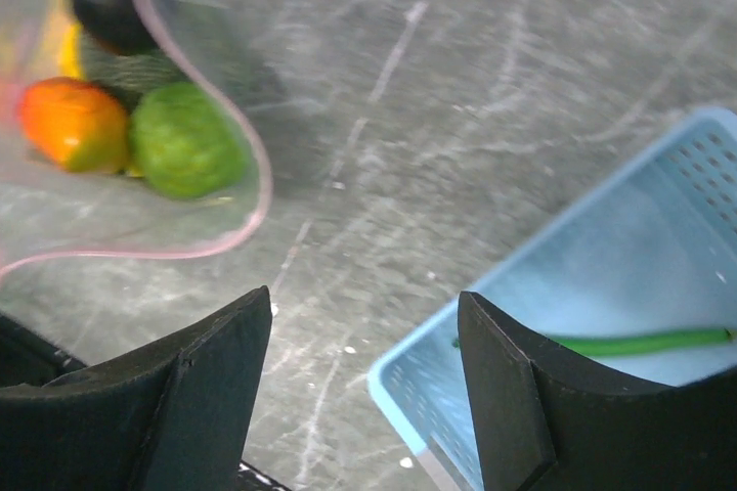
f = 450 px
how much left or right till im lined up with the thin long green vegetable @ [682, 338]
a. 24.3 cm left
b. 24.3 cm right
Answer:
b
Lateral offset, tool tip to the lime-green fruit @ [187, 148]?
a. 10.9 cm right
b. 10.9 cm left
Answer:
b
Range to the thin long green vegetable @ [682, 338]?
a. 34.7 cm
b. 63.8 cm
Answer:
a
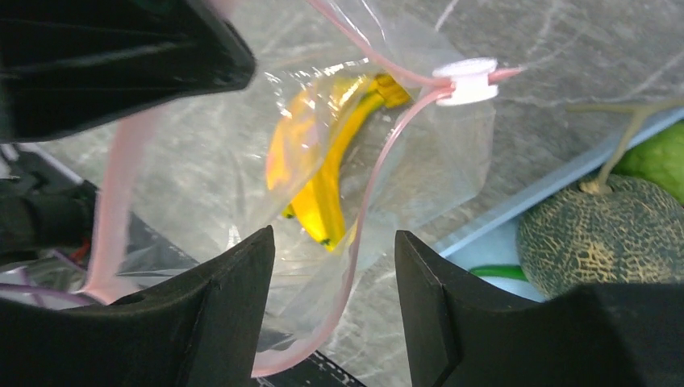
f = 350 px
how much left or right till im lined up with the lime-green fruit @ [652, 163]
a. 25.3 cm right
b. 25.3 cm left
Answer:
a
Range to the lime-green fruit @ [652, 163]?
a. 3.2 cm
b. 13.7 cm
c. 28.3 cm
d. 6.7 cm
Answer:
c
